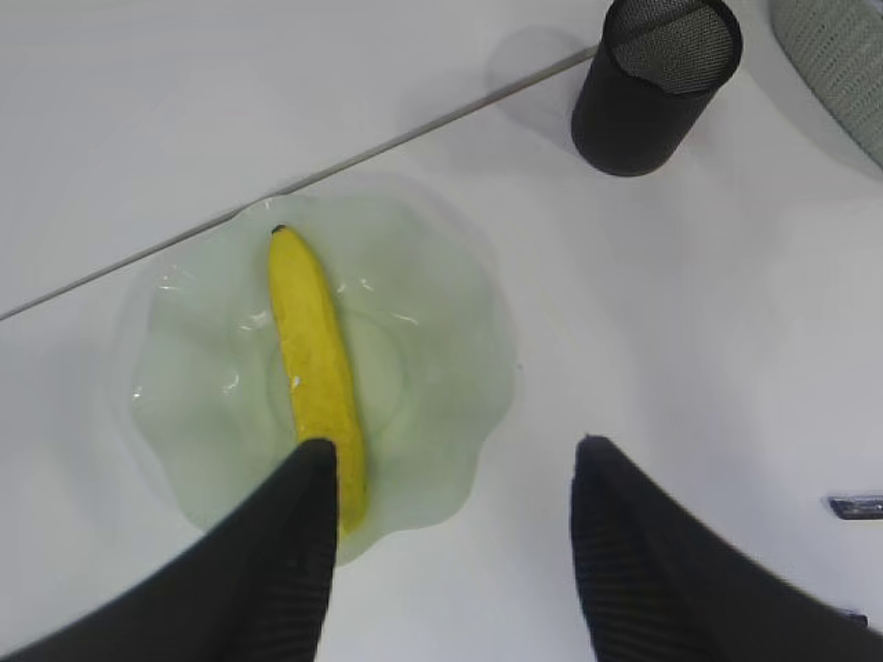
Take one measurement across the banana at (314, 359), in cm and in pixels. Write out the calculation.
True span: about 18.0 cm
Edge pixels: (291, 231), (347, 532)
Span in the image = sqrt((347 - 291)^2 + (532 - 231)^2) = 306 px
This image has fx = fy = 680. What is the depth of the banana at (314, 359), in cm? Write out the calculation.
Depth = focal length * true span / span in the image = 680 * 18.0 / 306 = 40.0 cm
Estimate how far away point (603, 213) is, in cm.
48.8
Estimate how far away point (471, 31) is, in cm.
52.7
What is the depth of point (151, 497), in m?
0.425
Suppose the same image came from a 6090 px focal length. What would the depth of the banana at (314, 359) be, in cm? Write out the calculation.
Depth = focal length * true span / span in the image = 6090 * 18.0 / 306 = 358.2 cm
